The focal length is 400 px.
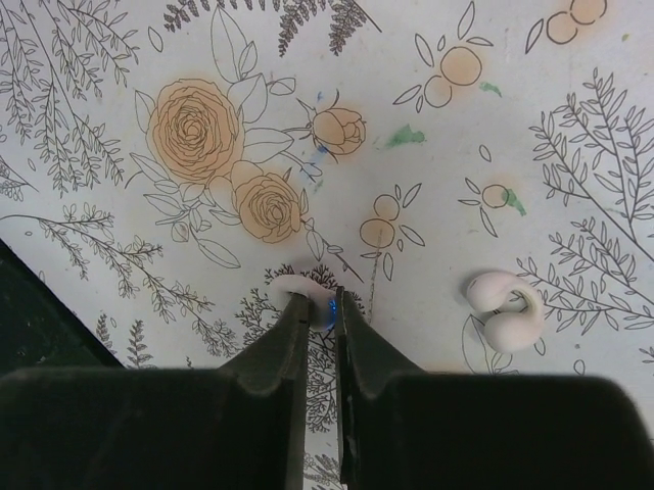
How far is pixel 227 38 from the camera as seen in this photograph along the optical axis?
0.14m

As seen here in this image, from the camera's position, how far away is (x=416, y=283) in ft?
0.49

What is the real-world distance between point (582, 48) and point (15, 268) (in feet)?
0.84

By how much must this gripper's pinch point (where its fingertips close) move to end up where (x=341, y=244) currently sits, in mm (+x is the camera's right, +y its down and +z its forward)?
(7, -21, 2)

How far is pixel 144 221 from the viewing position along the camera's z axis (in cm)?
17.0

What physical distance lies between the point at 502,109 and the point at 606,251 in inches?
2.26

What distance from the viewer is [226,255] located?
165 mm

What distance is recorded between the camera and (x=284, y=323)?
109mm

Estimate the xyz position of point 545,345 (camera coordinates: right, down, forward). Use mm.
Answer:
(78, 34, 143)

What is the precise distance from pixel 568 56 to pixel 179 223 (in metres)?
0.15

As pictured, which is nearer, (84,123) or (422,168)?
(422,168)

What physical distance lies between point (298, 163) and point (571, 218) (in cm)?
9.4

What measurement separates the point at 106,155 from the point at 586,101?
17.7cm

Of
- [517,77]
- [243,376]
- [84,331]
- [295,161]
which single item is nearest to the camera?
[243,376]

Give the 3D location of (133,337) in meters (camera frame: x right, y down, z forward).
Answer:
(-0.092, 0.042, 0.190)

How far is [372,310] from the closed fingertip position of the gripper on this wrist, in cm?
2.0

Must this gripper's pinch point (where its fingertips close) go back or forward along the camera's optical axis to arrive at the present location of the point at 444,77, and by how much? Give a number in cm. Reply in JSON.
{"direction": "back", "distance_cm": 2.2}

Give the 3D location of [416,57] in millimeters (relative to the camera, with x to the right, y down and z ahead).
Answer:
(29, -62, 128)

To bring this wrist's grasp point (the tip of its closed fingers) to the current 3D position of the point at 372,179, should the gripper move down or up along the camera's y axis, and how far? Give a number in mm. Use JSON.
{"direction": "up", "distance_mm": 44}

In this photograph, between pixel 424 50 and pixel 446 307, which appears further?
pixel 446 307

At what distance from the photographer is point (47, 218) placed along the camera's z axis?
0.18 meters

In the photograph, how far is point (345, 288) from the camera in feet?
0.51

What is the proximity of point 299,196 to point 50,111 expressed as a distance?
0.375 feet

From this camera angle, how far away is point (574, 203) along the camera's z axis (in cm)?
12.8

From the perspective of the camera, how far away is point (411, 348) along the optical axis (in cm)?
15.6

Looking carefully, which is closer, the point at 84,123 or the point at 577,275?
the point at 577,275

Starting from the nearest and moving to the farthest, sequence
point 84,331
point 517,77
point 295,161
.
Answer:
point 517,77 < point 295,161 < point 84,331
